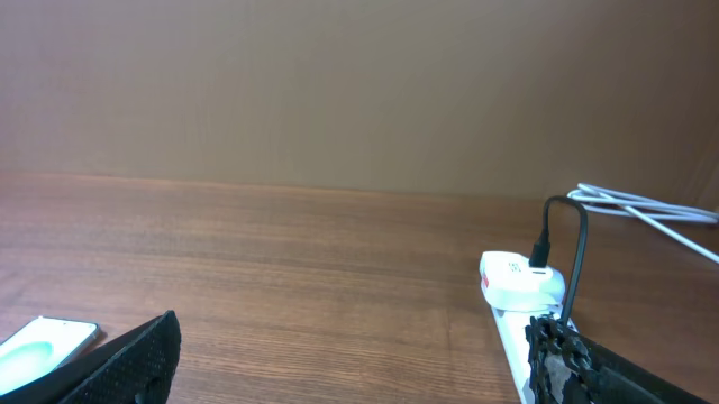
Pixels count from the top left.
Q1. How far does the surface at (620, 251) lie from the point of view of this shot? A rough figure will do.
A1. It's roughly 482 mm from the lens.

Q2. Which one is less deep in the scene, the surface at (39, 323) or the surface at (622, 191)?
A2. The surface at (39, 323).

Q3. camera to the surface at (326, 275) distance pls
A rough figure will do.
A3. Around 421 mm.

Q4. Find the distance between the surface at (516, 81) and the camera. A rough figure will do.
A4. I'd estimate 541 mm.

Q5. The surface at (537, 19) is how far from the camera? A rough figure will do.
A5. 504 mm, roughly.

